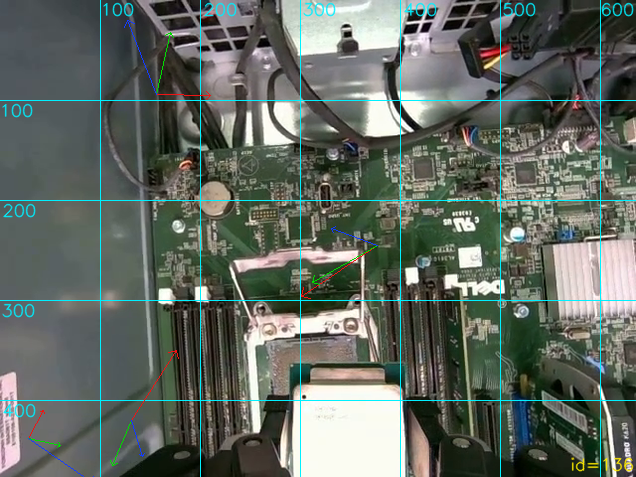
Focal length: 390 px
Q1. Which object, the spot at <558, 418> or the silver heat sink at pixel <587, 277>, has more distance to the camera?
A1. The silver heat sink at pixel <587, 277>

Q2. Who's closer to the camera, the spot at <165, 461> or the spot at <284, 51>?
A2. The spot at <165, 461>

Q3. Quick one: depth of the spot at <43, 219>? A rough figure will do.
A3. Approximately 6 inches

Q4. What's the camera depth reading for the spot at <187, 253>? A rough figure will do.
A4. Approximately 9 inches

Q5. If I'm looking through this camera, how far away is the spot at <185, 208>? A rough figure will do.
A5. Approximately 9 inches

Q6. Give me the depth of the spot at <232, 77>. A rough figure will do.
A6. Approximately 10 inches

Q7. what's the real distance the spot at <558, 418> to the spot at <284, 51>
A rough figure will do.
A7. Approximately 8 inches

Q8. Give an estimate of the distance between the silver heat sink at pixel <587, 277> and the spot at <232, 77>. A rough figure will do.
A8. Approximately 9 inches

